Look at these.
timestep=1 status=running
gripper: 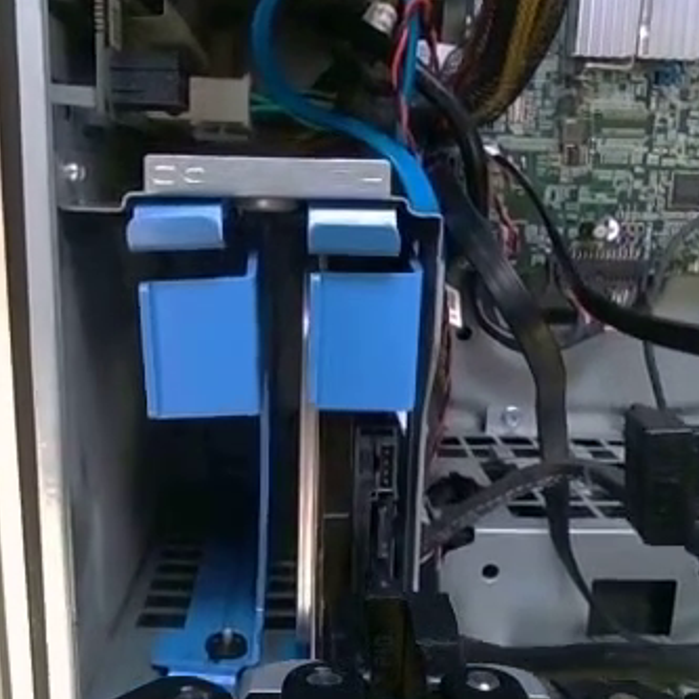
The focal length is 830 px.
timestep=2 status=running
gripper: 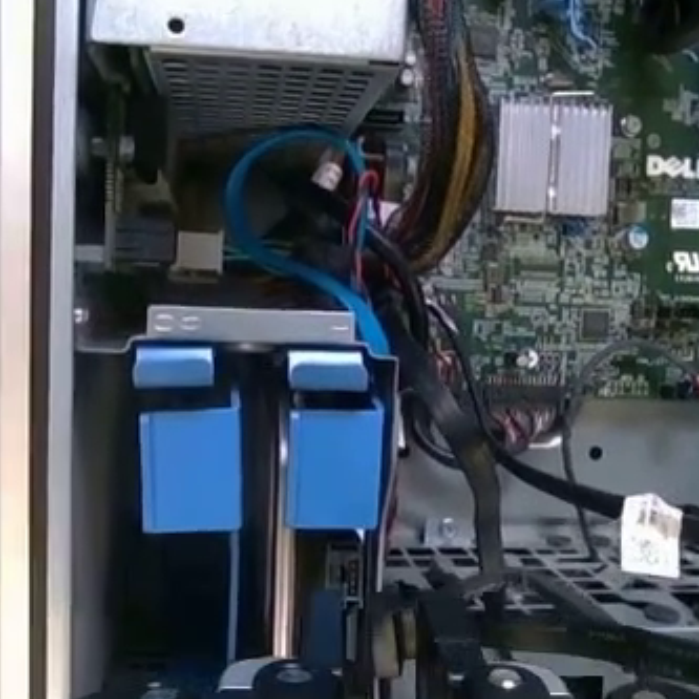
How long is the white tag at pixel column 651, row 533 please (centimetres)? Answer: 1.9
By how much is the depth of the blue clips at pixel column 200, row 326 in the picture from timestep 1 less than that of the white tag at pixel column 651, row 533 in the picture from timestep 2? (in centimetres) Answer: 3.7
